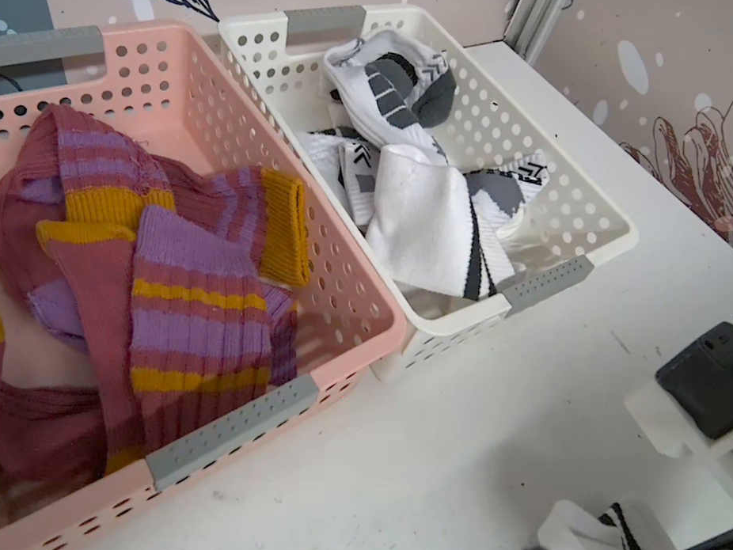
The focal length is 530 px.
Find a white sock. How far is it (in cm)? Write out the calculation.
Location: (442, 253)
Edge pixels: (382, 152), (468, 298)
Size in the image = sqrt((468 - 382)**2 + (298 - 152)**2) = 169 px
True size ~ 10.0 cm
Depth = focal length * true size / size in the image = 530 * 10.0 / 169 = 31.4 cm
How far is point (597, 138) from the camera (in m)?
0.605
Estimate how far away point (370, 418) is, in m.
0.341
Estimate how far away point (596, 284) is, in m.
0.464
